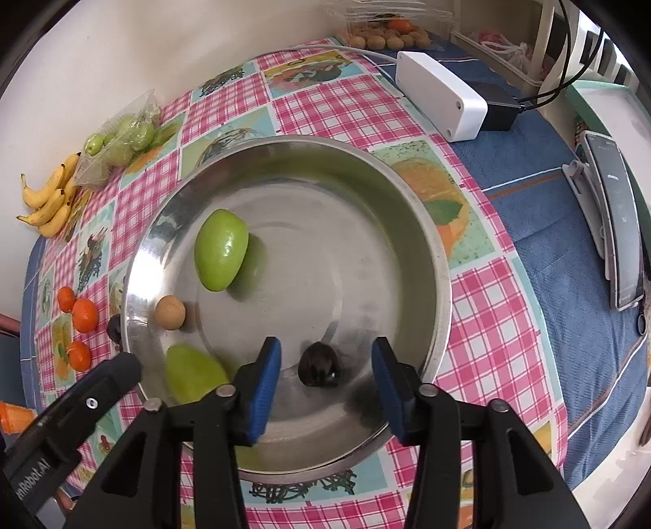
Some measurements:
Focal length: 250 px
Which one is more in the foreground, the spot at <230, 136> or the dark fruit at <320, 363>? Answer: dark fruit at <320, 363>
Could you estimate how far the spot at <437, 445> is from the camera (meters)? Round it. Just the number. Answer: 0.05
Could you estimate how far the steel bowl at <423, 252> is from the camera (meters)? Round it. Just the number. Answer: 0.13
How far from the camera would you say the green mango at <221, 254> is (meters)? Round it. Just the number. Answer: 0.15
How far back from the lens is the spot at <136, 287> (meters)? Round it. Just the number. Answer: 0.16
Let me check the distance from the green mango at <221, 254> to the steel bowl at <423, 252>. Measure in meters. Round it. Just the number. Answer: 0.12
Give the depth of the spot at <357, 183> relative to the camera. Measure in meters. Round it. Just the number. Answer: 0.16
